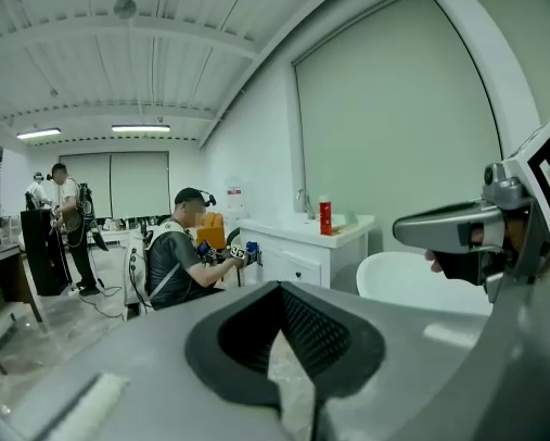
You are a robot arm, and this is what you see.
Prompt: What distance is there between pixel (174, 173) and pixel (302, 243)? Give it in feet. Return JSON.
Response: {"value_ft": 13}

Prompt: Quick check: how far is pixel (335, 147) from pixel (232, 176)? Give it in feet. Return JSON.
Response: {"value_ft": 5}

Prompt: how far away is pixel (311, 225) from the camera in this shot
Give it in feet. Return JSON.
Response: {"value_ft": 3}

